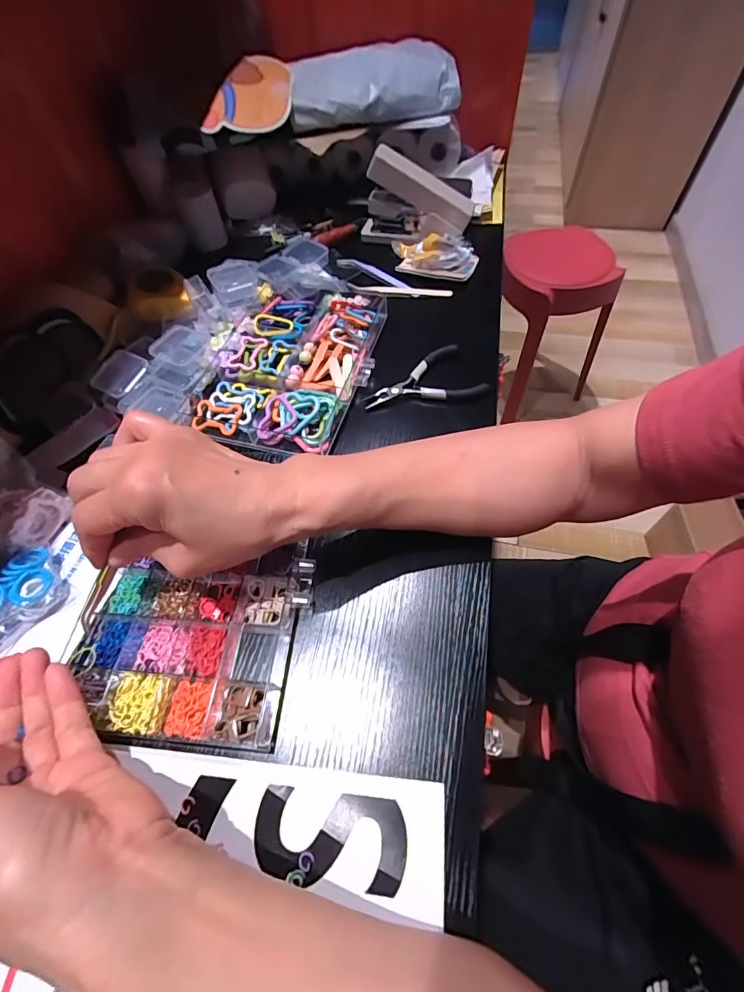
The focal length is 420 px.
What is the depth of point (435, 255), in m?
0.476
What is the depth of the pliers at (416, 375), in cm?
40.6
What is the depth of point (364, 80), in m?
0.475
